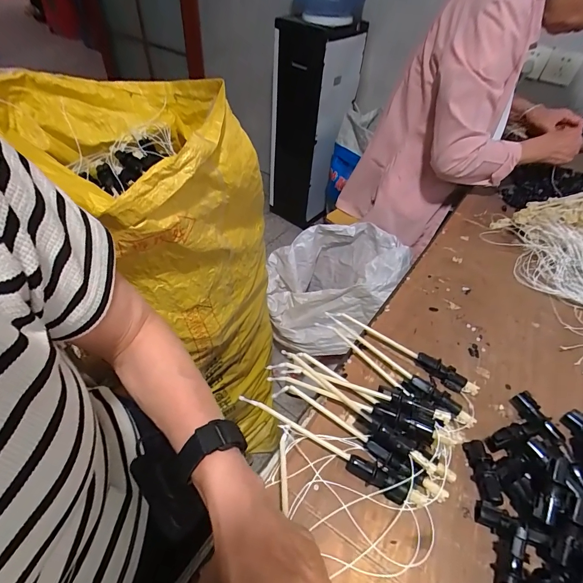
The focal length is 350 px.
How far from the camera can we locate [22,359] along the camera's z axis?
0.627 feet

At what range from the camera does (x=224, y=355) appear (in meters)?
0.727

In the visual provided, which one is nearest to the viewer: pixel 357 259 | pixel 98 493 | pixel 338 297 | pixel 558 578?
pixel 98 493

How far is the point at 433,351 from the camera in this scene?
19.83 inches

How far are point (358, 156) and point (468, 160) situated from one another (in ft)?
2.119

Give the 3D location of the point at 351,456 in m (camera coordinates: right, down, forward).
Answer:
(0.066, 0.180, 0.385)

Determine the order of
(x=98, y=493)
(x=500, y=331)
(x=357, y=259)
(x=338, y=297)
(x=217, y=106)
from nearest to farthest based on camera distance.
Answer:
(x=98, y=493)
(x=217, y=106)
(x=500, y=331)
(x=338, y=297)
(x=357, y=259)

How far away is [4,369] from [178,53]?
1834 mm

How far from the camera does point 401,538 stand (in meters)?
0.354

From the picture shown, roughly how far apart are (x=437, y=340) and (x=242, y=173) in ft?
1.193

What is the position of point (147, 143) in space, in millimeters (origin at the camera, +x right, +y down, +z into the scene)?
(-247, -255, 607)

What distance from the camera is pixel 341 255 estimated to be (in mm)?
1025

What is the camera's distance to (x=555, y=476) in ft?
1.170

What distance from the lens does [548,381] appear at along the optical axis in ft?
1.611

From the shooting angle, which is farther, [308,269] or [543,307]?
[308,269]

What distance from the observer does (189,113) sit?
623 mm

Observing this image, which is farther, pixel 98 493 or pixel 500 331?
pixel 500 331

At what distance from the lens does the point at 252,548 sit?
248 mm

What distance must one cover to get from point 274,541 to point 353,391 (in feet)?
0.686

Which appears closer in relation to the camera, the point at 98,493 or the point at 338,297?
the point at 98,493

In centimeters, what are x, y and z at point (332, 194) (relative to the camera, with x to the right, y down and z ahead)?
(17.2, -40.5, 147.0)

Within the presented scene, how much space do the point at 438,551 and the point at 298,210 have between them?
1518 millimetres

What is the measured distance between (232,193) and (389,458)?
373 mm
